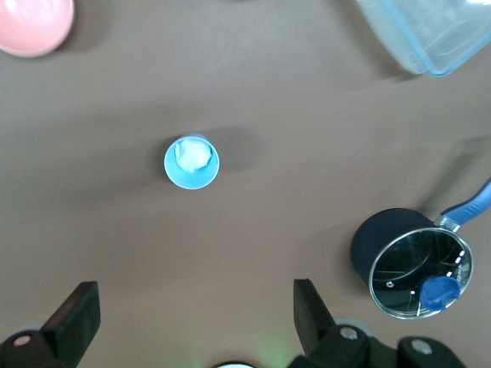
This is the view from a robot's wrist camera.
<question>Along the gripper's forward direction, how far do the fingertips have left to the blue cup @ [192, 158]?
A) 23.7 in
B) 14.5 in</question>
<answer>B) 14.5 in</answer>
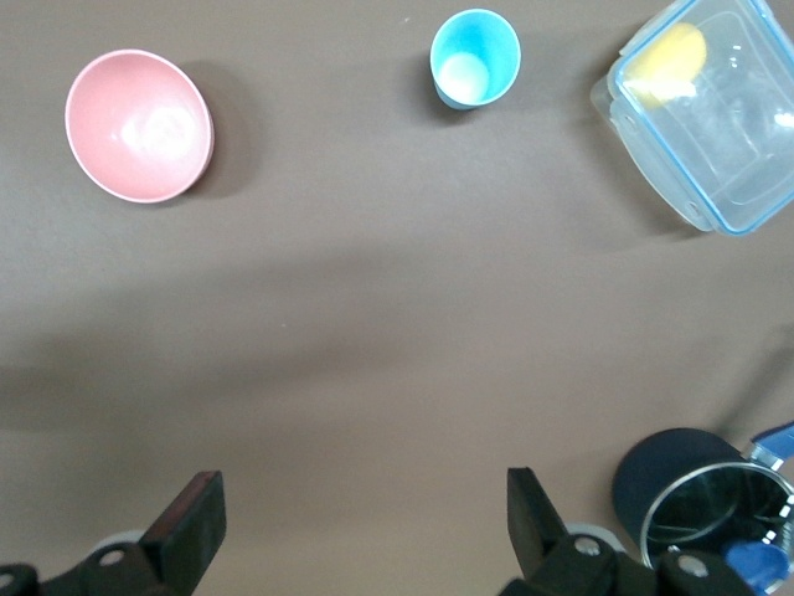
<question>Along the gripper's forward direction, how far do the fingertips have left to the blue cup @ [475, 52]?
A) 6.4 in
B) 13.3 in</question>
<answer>B) 13.3 in</answer>
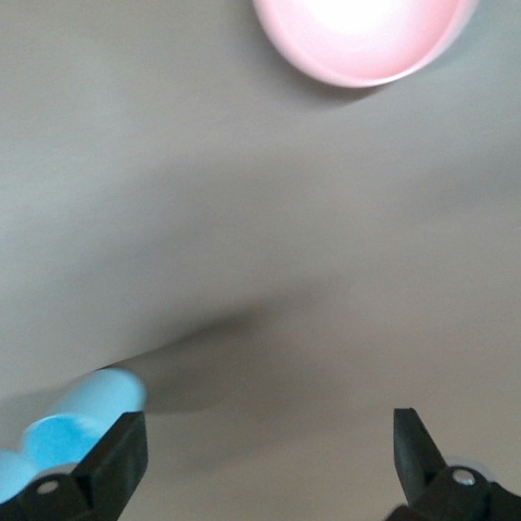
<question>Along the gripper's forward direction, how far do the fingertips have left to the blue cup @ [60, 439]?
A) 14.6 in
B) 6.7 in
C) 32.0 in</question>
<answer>B) 6.7 in</answer>
